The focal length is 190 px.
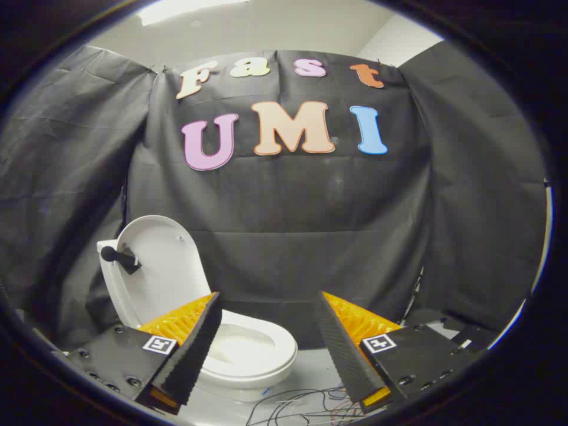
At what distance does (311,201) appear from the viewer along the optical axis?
2.425 ft

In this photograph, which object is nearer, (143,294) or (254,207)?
(143,294)

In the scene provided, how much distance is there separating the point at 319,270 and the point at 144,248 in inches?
25.18

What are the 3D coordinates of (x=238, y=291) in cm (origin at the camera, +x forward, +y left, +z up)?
(75.0, 19.1, -38.7)

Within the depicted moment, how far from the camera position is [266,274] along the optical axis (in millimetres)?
748

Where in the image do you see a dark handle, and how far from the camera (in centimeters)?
(120,258), 33.4 centimeters

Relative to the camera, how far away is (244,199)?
0.77 m

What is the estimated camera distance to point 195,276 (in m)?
0.59

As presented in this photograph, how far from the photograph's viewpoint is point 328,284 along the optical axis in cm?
74.0

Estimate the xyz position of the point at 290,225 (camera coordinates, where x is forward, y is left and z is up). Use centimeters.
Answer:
(75.0, -2.4, -5.4)

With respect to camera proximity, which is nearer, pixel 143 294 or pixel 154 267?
pixel 143 294

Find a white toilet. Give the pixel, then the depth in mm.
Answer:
(251,355), 439 mm

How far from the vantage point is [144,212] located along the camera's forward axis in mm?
780

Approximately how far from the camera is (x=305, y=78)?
70.2 centimetres

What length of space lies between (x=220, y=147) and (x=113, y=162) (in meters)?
0.57

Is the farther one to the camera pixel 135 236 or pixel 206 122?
pixel 206 122

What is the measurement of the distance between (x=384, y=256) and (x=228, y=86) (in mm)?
1159

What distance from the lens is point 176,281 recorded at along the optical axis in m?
0.52

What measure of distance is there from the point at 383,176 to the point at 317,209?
325mm
